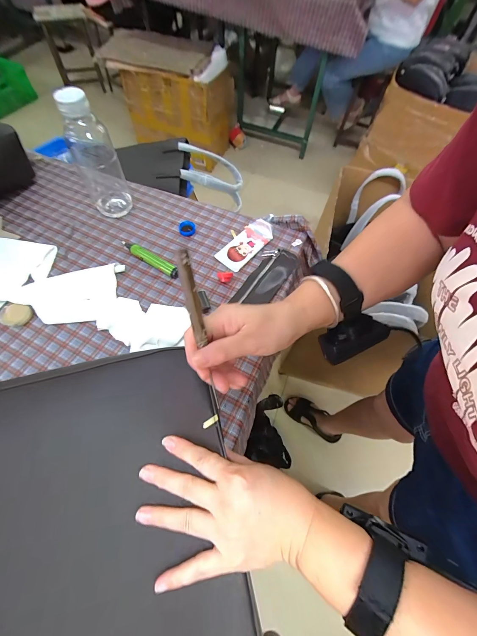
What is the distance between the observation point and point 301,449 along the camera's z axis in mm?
1024

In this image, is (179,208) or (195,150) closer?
(179,208)

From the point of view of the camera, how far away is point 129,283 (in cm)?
45.0

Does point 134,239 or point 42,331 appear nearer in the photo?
point 42,331

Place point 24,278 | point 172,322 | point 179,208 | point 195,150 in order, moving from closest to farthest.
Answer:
point 172,322
point 24,278
point 179,208
point 195,150

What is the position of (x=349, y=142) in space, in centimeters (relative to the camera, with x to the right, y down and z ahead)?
(82.6, -130.9, 203.1)

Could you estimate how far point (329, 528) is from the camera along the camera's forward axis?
210 millimetres

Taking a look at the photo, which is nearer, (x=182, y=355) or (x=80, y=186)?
(x=182, y=355)

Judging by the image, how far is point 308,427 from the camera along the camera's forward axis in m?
1.043

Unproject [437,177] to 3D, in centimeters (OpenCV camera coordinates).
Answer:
(18.2, -12.8, 24.8)

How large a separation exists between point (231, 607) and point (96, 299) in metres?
0.410

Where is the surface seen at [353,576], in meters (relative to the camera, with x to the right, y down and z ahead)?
(0.079, 0.178, 0.187)

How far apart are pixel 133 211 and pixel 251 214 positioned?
1.380 m

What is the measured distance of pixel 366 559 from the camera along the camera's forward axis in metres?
0.191

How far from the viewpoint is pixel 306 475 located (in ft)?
3.249

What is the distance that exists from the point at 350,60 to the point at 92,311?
76.20 inches

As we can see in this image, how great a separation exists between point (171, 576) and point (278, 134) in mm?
2332

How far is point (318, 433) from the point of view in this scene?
1035 mm

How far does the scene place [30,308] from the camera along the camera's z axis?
416 mm

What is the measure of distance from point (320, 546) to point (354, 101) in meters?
2.441

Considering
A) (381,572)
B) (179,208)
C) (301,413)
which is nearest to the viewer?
(381,572)

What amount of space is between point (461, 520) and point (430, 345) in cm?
28.8

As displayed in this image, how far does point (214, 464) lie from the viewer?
0.799 ft
